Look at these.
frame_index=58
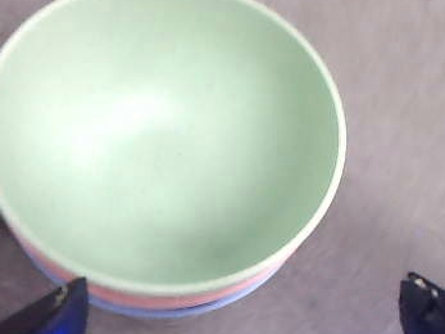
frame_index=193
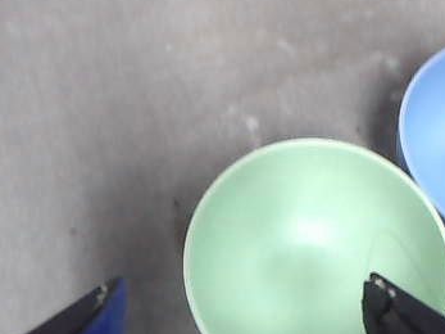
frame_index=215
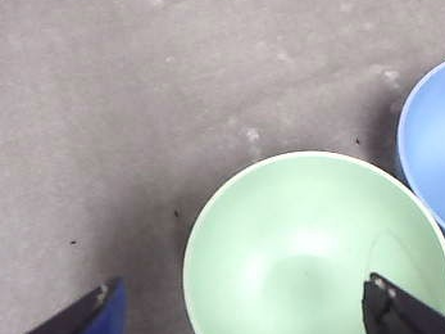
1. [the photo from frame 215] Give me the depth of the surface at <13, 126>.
46.6 centimeters
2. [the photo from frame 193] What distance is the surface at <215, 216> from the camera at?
35.3 centimeters
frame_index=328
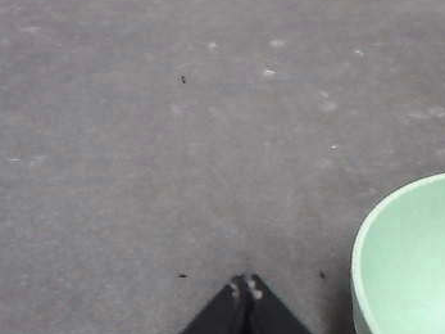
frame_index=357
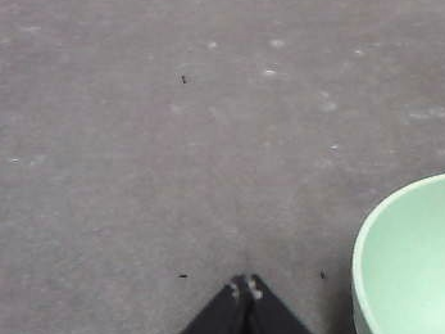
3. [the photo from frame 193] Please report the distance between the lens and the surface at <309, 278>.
38.7 centimeters
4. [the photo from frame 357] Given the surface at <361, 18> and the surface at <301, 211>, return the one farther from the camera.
the surface at <361, 18>
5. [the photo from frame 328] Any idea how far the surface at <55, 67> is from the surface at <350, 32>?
30.9 centimeters
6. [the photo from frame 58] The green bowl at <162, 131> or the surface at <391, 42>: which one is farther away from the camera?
the surface at <391, 42>
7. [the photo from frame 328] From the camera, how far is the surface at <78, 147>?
42.7 centimeters
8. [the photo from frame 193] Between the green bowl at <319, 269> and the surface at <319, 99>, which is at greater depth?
the surface at <319, 99>
